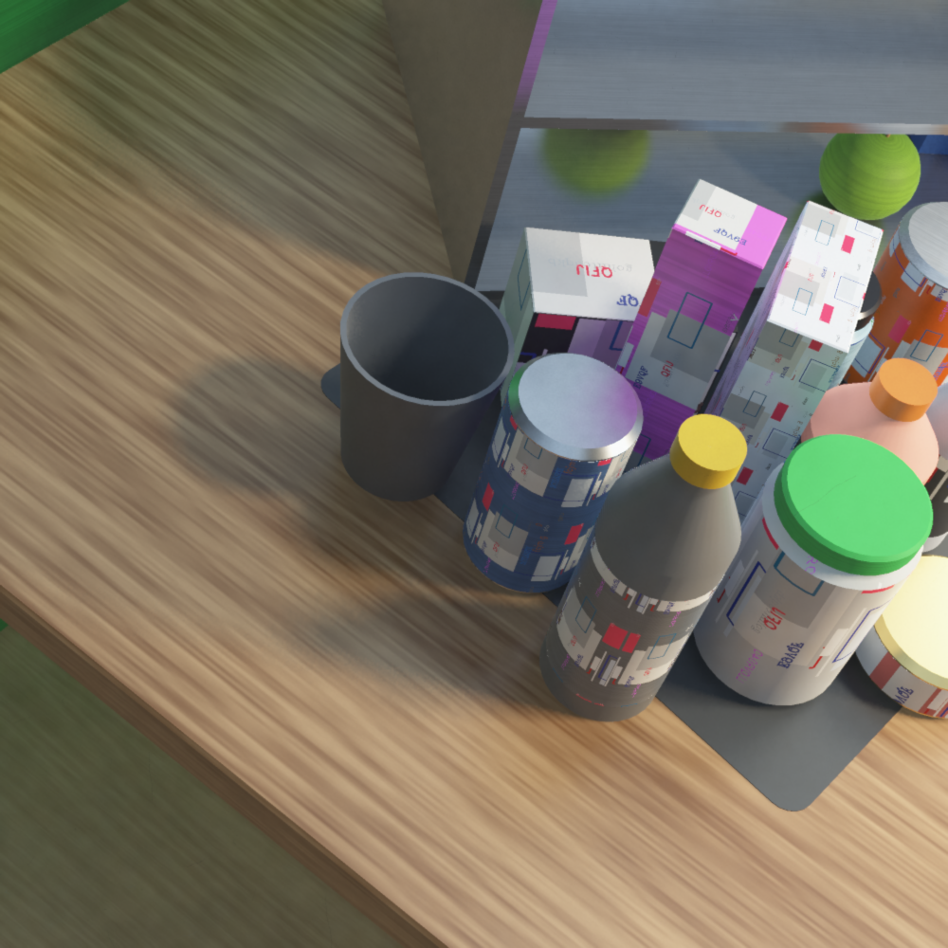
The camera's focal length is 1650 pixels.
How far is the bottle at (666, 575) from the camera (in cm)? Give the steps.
Real size ≈ 6.1 cm
Endpoints: (591, 533), (709, 599)
Size in the image = √((709 - 591)² + (599 - 533)²) = 135 px
Distance from the camera = focal length × real size / size in the image = 1650 × 6.1 / 135 = 74.6 cm
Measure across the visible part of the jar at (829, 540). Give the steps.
Real size ≈ 14.6 cm
Endpoints: (731, 687), (889, 451)
Size in the image = √((889 - 731)² + (687 - 451)²) = 284 px
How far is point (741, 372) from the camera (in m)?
0.781
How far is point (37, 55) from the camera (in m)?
1.032
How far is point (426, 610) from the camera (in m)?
0.840
